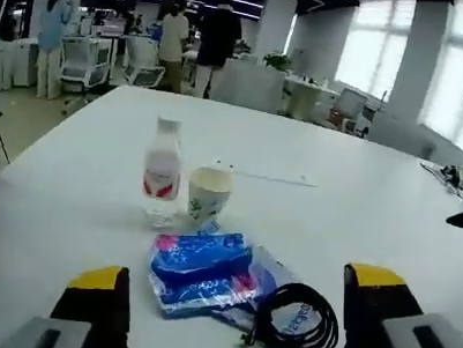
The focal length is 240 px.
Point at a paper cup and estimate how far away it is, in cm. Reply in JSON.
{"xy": [208, 194], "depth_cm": 35.6}
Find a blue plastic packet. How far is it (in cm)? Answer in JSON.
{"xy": [200, 272], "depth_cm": 27.1}
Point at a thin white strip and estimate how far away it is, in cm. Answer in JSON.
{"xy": [264, 176], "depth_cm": 59.8}
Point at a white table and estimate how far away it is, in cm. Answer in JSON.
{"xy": [345, 199], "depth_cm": 59.4}
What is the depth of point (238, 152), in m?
0.682
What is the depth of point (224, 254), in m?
0.299
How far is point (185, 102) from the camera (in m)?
0.987
